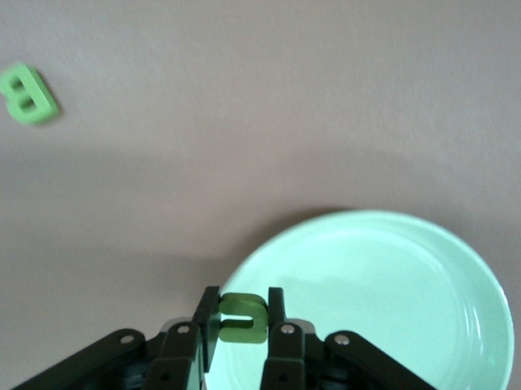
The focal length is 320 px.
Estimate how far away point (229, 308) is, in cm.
14.4
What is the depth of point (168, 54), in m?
0.19
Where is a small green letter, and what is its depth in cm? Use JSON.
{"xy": [31, 105], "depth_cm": 19.3}
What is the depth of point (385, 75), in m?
0.20
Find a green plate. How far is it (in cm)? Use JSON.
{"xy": [386, 276], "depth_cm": 21.4}
